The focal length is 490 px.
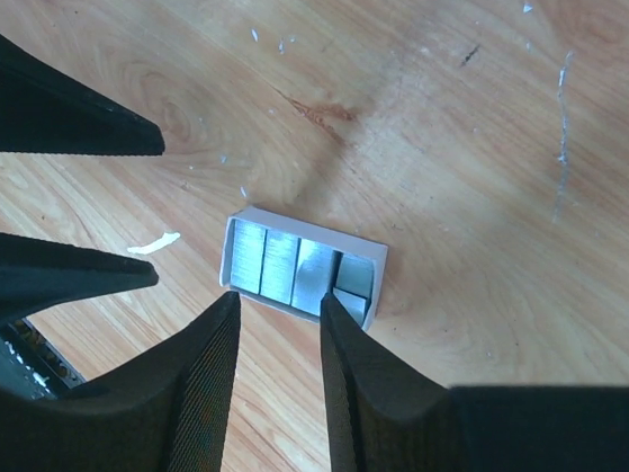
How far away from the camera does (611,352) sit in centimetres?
14.0

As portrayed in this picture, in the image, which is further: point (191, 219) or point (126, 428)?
point (191, 219)

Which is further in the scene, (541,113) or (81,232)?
(81,232)

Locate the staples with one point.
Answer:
(298, 267)

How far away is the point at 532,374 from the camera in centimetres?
15.2

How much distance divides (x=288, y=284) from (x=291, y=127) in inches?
2.11

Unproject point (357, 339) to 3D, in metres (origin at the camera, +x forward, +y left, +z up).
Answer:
(0.104, -0.009, -0.022)

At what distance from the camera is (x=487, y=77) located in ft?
0.44

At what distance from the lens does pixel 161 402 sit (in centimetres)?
6.7

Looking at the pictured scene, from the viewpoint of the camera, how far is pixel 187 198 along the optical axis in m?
0.19

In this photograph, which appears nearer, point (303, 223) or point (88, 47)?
point (303, 223)

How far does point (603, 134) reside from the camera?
0.13 metres

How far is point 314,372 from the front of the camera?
0.624 ft

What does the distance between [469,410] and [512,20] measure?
124 mm

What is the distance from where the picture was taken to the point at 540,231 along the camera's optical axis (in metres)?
0.14

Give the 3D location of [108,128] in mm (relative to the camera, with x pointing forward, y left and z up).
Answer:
(138, 60, 31)

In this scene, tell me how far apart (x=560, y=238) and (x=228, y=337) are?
0.10 meters

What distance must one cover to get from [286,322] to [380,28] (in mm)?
110
